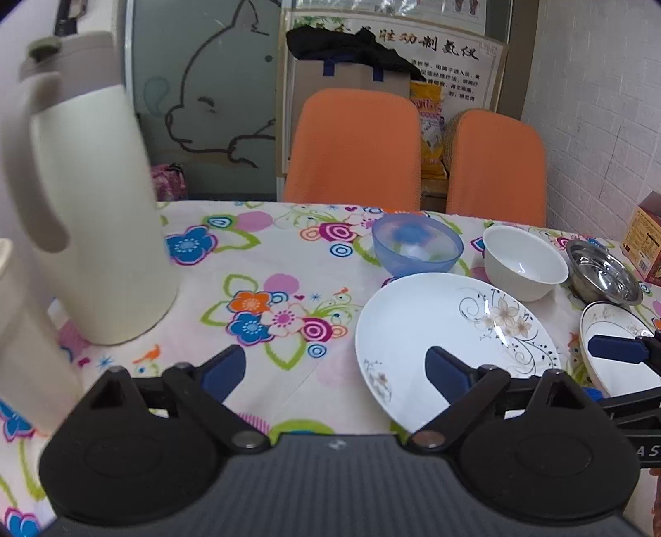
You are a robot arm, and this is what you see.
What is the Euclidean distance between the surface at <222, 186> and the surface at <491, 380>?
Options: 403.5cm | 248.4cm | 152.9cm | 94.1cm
152.9cm
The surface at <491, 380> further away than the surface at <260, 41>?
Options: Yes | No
No
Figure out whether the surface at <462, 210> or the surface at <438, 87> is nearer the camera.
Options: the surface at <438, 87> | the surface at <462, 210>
the surface at <462, 210>
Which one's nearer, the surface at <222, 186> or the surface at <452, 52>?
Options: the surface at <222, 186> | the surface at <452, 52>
the surface at <452, 52>
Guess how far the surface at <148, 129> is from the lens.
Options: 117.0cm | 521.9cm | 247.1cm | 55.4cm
117.0cm
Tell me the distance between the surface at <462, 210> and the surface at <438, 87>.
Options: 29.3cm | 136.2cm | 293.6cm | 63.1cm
63.1cm
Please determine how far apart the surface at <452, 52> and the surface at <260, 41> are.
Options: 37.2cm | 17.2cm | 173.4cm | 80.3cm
80.3cm
